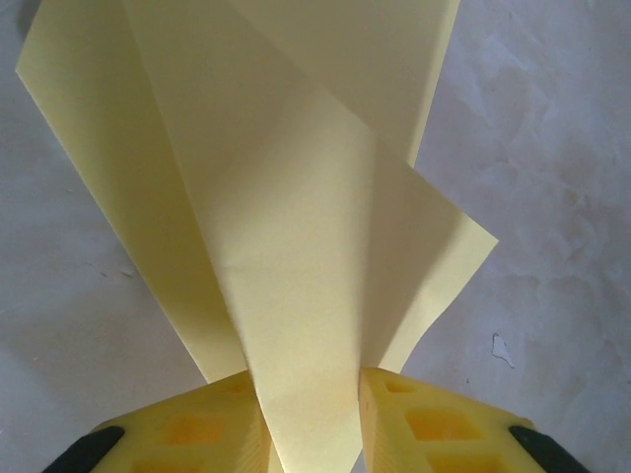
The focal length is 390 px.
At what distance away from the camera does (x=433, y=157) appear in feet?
0.404

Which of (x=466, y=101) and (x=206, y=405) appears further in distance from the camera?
(x=466, y=101)

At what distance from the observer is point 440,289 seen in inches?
4.72

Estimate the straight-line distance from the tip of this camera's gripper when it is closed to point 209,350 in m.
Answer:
0.028

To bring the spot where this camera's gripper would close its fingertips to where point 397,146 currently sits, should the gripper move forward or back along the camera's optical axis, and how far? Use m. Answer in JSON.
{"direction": "forward", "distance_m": 0.023}

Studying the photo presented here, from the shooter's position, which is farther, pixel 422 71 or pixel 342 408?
pixel 422 71

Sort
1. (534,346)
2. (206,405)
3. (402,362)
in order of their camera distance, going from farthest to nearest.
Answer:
(534,346), (402,362), (206,405)

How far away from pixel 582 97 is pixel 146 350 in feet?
0.591

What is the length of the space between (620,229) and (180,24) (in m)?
0.188

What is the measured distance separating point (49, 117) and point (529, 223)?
15.0cm

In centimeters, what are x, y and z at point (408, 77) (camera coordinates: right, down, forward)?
(2.8, -4.9, 11.7)

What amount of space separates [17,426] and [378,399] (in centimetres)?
7.4

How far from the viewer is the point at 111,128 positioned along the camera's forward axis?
8.3 cm

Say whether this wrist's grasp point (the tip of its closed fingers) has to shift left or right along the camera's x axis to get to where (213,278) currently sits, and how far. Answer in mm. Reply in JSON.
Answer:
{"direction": "left", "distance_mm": 25}

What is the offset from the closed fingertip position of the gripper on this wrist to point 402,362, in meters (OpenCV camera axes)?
(0.026, 0.002, 0.025)

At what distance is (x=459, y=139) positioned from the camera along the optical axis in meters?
0.128

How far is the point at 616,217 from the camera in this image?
16.7cm

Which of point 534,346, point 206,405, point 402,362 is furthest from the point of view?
point 534,346

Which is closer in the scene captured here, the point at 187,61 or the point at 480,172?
the point at 187,61

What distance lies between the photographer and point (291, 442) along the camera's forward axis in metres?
0.088

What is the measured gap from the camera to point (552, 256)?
14.9cm

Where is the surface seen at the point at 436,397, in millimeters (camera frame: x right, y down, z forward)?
(23, 30, 74)

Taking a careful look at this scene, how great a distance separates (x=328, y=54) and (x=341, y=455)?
0.344 ft

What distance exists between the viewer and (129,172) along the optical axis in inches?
3.34

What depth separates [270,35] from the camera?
98mm

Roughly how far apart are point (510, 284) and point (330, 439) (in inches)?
3.47

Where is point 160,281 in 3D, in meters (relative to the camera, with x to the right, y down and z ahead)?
(-0.036, 0.009, 0.090)
